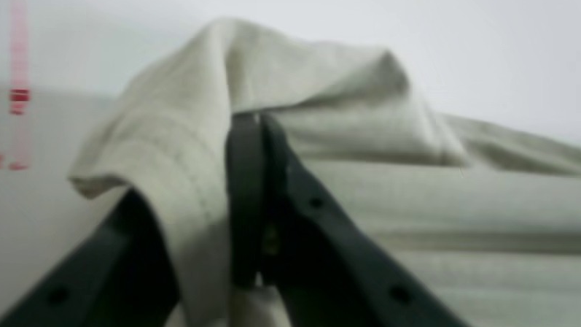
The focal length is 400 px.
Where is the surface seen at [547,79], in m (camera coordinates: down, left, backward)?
(-0.045, -0.135, -0.231)

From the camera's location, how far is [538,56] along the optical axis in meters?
0.235

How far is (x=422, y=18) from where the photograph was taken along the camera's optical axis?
0.234 metres

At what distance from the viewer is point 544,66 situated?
233 millimetres

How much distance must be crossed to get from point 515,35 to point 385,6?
0.238 feet

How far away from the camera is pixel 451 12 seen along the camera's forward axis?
23.7 cm

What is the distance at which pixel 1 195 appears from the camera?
18.7 cm

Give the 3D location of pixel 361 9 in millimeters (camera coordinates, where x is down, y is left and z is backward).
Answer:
(-86, -39, -231)

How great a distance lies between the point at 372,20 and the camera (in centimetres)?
23.0

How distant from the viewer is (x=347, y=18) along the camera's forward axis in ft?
0.751

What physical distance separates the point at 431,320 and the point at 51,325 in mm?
56

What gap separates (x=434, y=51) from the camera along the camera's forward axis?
0.756 feet

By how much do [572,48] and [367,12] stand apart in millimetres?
111

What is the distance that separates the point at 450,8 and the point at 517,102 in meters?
0.063

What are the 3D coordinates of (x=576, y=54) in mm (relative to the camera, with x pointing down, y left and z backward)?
(-59, -152, -236)

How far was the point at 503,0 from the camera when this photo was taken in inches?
9.51
